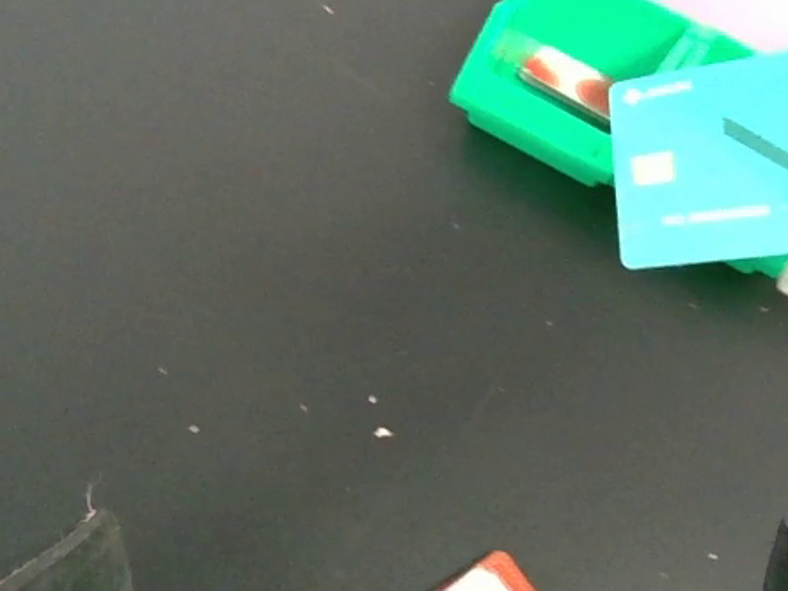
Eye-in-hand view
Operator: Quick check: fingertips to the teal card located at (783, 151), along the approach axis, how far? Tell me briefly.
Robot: Approximately 4.5 inches.
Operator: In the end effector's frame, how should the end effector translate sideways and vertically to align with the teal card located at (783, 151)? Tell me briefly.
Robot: Move the gripper 3.5 inches right and 1.3 inches up.
